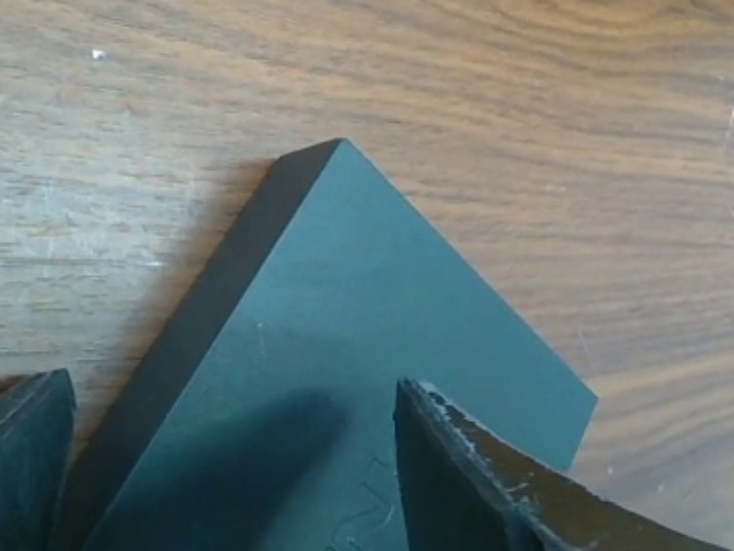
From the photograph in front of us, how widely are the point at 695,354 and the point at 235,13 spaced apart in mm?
196

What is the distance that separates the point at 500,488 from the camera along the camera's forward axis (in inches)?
3.76

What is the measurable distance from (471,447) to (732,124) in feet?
0.801

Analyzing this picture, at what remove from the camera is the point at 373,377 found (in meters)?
0.166

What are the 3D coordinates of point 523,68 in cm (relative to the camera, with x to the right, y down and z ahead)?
(4.5, -6.0, 23.8)

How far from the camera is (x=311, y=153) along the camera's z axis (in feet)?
0.557

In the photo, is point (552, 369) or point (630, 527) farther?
point (552, 369)

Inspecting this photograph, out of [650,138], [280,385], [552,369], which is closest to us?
[280,385]

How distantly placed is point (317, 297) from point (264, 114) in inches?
1.95

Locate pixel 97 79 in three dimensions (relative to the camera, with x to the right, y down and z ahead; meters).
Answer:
(-0.055, -0.040, 0.158)

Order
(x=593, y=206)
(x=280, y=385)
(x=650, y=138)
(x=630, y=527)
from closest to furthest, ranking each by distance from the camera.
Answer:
(x=630, y=527)
(x=280, y=385)
(x=593, y=206)
(x=650, y=138)

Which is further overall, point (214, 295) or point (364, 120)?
point (364, 120)

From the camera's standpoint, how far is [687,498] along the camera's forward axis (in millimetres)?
277

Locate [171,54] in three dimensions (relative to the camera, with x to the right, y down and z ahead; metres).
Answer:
(-0.042, -0.048, 0.168)

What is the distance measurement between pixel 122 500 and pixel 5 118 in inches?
2.95

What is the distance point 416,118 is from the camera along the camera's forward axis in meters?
0.211

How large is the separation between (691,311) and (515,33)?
0.116 meters

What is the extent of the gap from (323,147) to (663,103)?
16.0cm

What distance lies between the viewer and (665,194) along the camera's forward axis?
278mm

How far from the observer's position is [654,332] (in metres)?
0.270

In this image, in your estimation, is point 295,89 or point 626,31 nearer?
point 295,89

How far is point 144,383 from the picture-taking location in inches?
6.02

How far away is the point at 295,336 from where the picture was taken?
0.155 m
